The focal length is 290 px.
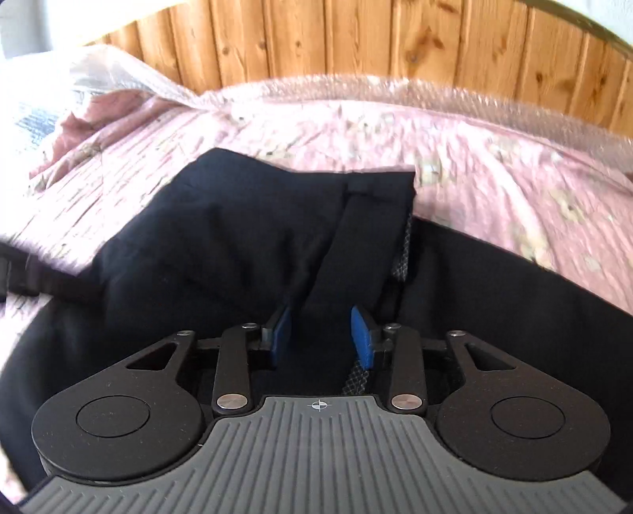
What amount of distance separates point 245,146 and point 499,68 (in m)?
0.346

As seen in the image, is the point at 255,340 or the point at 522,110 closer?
the point at 255,340

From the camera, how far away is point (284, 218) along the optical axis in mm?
201

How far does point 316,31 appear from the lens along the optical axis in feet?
1.019

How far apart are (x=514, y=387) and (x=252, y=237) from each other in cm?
17.0

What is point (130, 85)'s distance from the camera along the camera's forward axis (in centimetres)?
39.1

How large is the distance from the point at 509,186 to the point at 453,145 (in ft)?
0.283

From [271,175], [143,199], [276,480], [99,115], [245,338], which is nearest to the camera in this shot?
[276,480]

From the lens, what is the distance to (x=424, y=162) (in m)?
0.305

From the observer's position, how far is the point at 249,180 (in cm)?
22.7

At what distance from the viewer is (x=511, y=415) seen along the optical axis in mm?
48

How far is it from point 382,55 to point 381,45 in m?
0.015

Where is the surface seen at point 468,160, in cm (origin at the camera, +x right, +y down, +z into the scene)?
(16.9, -10.7, 30.3)

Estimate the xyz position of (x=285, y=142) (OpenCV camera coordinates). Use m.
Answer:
(-0.046, -0.136, 0.346)

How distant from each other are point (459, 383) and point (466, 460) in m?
0.028

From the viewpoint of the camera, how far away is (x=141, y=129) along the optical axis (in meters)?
0.426

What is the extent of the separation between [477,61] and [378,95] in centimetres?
14.7

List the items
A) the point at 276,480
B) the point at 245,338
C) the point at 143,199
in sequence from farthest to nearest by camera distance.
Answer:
1. the point at 143,199
2. the point at 245,338
3. the point at 276,480

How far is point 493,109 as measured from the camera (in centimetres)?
31.6

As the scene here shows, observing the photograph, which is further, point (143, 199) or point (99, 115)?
point (99, 115)

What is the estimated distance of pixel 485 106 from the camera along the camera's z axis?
0.319 m

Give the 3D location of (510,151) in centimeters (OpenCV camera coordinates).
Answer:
(23.8, -12.9, 30.7)

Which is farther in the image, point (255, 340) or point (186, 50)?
point (186, 50)
